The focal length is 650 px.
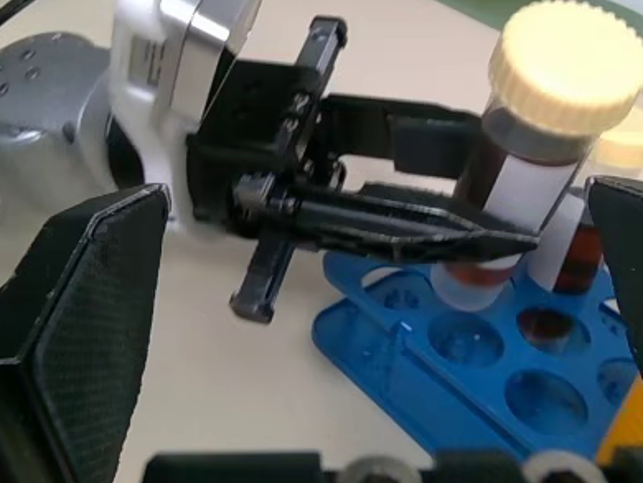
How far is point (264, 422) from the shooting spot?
9.78 inches

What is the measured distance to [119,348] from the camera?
84mm

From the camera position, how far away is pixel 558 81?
0.163 meters

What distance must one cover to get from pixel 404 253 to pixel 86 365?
0.130 metres

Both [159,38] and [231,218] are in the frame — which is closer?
[159,38]

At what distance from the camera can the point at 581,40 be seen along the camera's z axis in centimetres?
17.0

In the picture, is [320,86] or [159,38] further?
[320,86]

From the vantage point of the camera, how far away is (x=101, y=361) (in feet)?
0.255

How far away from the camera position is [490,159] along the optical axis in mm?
190

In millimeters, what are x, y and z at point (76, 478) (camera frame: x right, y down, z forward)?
(-26, 25, 72)

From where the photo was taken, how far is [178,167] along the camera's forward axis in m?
0.192

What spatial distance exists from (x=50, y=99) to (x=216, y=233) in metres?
0.066

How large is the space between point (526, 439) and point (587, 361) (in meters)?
0.047

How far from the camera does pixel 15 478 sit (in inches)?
2.66

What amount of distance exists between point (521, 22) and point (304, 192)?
0.076m

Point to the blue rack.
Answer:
(462, 355)

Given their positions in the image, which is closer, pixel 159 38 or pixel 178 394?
pixel 159 38

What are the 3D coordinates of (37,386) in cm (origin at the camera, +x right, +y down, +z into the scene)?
(-2.8, 1.4, 6.4)
